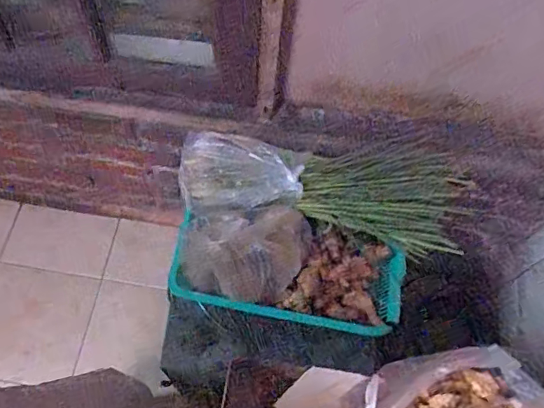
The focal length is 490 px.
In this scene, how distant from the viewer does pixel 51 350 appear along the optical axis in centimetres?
128.7

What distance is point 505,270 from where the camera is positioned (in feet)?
3.868

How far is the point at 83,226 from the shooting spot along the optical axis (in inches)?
55.16

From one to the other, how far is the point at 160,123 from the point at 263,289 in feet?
1.412

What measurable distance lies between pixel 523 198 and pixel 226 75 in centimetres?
67.9

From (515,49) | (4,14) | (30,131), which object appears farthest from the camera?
(30,131)

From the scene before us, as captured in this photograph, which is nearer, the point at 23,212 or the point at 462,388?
the point at 462,388

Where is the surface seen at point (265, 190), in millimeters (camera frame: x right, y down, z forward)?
(-13, -23, 860)

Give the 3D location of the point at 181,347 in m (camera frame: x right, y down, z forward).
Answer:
(-0.170, 0.270, 0.909)

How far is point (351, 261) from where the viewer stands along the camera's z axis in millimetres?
897

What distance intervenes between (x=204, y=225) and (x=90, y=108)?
37.0 cm

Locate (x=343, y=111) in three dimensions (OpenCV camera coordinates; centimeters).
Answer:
(14.3, -18.9, 102.6)

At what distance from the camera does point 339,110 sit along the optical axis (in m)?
1.025

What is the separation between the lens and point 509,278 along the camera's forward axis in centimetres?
114.3

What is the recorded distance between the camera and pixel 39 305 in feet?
4.323

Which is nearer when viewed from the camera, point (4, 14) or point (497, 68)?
point (4, 14)

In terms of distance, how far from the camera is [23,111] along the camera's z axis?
1.015 meters

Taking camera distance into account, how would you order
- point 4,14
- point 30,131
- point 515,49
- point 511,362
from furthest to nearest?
point 30,131 → point 515,49 → point 4,14 → point 511,362

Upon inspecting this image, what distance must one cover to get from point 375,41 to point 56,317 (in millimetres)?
1061

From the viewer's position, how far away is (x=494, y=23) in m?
0.932

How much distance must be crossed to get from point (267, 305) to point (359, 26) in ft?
1.769

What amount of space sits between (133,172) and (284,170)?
0.472 meters

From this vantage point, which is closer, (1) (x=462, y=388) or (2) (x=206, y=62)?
(1) (x=462, y=388)
